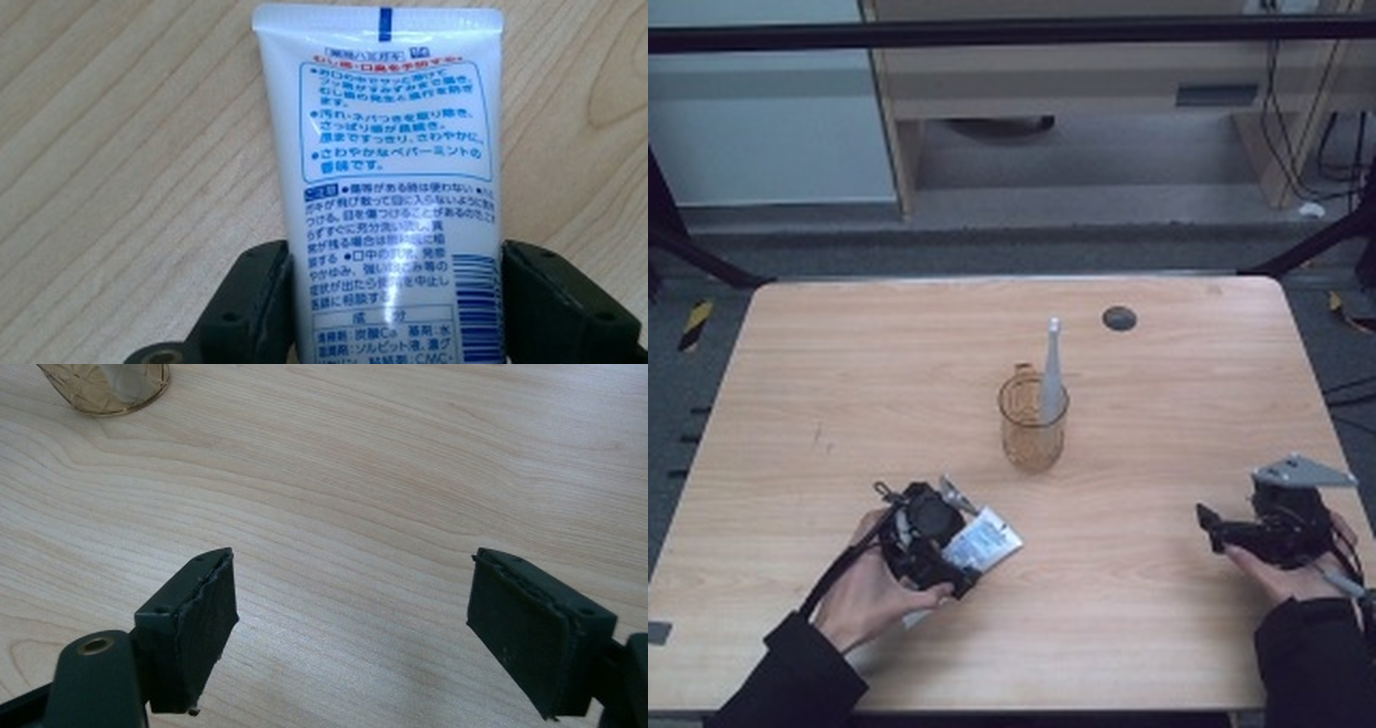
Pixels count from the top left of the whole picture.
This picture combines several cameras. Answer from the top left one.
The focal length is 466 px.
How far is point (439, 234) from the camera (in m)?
0.089
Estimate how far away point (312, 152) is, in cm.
9.7
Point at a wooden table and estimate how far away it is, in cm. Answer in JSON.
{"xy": [54, 154], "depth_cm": 11.5}
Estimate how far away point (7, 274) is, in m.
0.112
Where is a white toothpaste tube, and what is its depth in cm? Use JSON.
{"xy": [390, 196], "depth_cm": 9.1}
